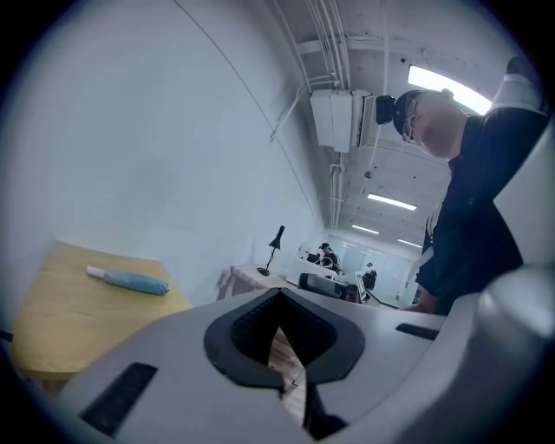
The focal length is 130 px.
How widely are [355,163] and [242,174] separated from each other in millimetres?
3294

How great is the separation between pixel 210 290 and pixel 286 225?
1433 mm

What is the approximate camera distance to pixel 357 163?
3002mm

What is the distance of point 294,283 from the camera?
116.0cm

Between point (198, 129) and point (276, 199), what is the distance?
1.15 m

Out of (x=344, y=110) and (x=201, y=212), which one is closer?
(x=201, y=212)

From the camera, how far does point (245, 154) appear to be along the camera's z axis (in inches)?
39.71

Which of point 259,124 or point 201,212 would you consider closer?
point 201,212

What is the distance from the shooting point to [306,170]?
89.03 inches

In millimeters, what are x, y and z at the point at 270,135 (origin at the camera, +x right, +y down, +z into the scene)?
(-100, -873, 1182)

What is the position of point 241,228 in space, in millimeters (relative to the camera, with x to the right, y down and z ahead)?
(-368, 66, 1215)

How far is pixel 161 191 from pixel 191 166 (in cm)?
22.5

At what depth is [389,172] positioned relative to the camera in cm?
268.1

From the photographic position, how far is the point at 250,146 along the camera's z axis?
3.334 feet

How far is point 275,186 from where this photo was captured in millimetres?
1537

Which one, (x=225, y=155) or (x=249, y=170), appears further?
(x=249, y=170)

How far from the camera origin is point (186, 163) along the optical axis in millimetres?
633
